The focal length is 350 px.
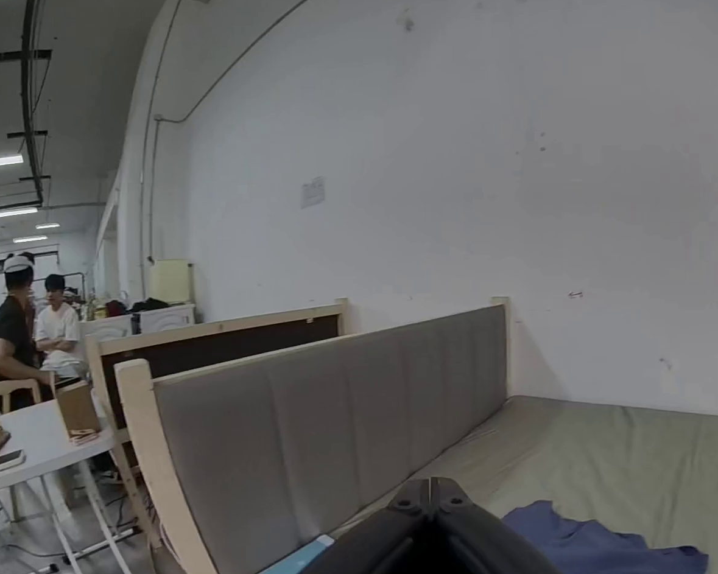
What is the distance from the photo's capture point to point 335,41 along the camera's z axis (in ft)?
6.233

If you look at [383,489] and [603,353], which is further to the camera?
[603,353]

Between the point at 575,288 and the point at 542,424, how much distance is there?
1.608ft

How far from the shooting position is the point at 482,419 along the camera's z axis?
0.989 metres

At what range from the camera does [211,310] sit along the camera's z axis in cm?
323.6

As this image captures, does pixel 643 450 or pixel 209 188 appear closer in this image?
pixel 643 450

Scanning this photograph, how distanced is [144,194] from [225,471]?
13.993 feet

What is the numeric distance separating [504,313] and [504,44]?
3.773ft

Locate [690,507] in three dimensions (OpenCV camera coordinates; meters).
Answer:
(0.622, 0.408, 0.348)

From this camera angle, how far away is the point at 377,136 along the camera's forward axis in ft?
5.448

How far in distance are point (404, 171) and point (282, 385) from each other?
1.274m

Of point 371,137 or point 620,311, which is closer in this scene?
point 620,311

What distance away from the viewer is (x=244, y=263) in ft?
8.733

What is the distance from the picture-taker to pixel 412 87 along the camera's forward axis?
1.504 metres

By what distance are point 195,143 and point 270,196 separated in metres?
2.049

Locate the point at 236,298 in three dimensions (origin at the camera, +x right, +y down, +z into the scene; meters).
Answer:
(-1.016, 0.072, 2.797)

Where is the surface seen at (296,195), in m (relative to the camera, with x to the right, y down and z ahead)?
(-0.397, -0.575, 2.133)

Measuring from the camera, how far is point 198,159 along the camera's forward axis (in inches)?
136.59

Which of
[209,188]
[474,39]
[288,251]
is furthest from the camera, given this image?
[209,188]

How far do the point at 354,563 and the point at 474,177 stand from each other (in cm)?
141.7

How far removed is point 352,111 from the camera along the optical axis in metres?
1.785

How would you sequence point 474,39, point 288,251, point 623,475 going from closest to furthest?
point 623,475 < point 474,39 < point 288,251

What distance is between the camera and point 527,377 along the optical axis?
3.827 ft
